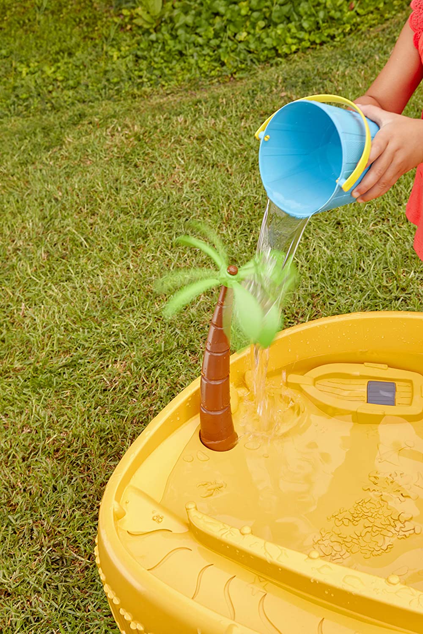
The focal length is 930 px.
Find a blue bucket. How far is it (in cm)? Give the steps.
Position in the image: (314, 154)
Edge pixels: (278, 206), (350, 101)
Size in the image = √((350 − 278)² + (206 − 101)²) = 127 px
Real size ≈ 13.8 cm
Distance from the camera = focal length × real size ÷ size in the image = 930 × 13.8 ÷ 127 = 101.1 cm
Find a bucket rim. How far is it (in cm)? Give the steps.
Position in the image: (342, 147)
Edge pixels: (303, 99), (311, 217)
Size in the image = √((311 − 303)² + (217 − 99)²) = 118 px
Real size ≈ 12.0 cm
Distance from the camera = focal length × real size ÷ size in the image = 930 × 12.0 ÷ 118 = 94.6 cm
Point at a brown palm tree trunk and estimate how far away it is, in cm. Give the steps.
Position in the image: (216, 383)
Edge pixels: (216, 451), (222, 286)
Size in the image = √((222 − 216)² + (451 − 286)²) = 165 px
Real size ≈ 20.3 cm
Distance from the camera = focal length × real size ÷ size in the image = 930 × 20.3 ÷ 165 = 114.4 cm
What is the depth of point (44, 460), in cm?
141.8
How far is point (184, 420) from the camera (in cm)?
121.7
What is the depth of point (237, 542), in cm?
103.1
